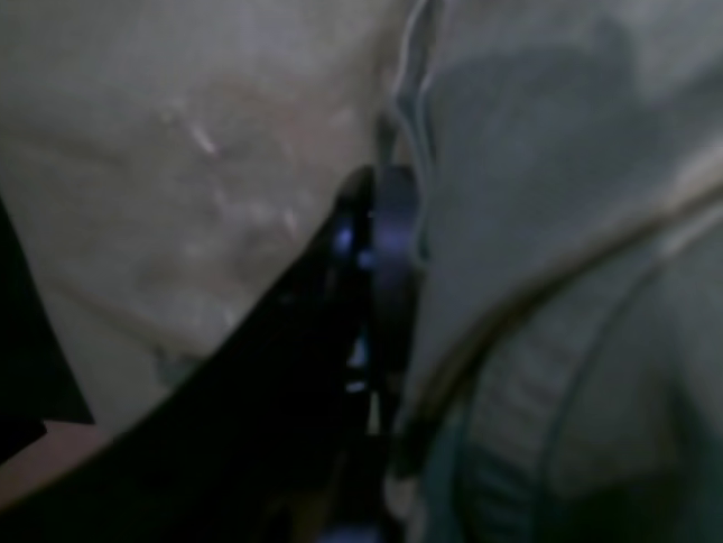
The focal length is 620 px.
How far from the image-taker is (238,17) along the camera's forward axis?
0.168 meters

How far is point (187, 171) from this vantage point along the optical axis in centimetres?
19.2

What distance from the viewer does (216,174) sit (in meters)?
0.191

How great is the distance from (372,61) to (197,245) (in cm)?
8.2

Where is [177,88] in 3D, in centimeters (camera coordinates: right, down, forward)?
(-5.1, -5.2, 18.1)

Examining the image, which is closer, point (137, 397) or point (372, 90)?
point (372, 90)

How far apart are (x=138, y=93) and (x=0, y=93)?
1.71 inches

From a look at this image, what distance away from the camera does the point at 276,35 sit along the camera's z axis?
16.9 centimetres

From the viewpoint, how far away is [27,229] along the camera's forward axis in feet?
0.696

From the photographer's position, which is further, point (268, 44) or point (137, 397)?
point (137, 397)

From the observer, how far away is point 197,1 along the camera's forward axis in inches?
6.66

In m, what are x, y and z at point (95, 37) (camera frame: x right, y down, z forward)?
(-0.073, -0.065, 0.180)

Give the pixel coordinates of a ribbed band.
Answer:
(503, 442)

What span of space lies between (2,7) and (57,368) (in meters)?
0.121

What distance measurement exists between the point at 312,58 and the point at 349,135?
2.3cm

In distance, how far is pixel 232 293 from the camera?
0.207 metres

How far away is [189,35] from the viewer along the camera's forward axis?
0.568 feet
